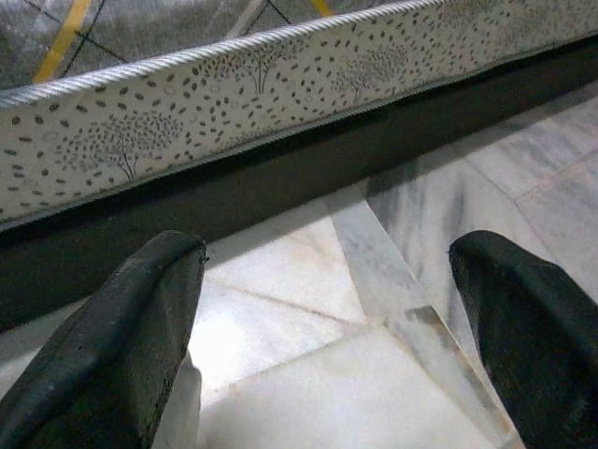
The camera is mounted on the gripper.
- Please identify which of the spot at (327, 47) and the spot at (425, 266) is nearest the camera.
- The spot at (327, 47).
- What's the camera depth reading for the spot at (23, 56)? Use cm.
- 24.9 centimeters.
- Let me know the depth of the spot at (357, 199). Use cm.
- 71.8 centimeters.
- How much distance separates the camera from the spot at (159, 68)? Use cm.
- 29.6 centimeters.
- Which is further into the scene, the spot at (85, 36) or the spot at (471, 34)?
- The spot at (471, 34).
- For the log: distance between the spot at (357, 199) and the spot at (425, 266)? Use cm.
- 17.2 centimeters.
